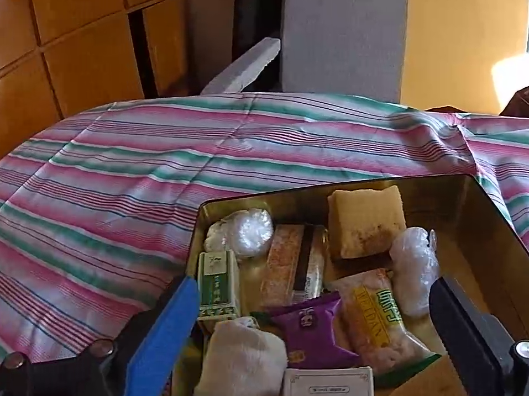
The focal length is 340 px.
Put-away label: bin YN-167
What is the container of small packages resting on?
A striped cloth
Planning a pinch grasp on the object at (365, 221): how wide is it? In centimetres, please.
7.3
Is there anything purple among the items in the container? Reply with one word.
Yes
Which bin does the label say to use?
Bin YN-167
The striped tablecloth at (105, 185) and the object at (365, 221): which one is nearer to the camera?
object at (365, 221)
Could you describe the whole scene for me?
A shiny gold-coloured container holds an assortment of small packets, boxes and wrapped bundles. It sits on a cloth-covered surface with pink, green and white stripes, with brown panelling and a grey surface behind. Dark and blue gripper parts show at the bottom corners.
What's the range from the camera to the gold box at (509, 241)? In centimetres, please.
26.5
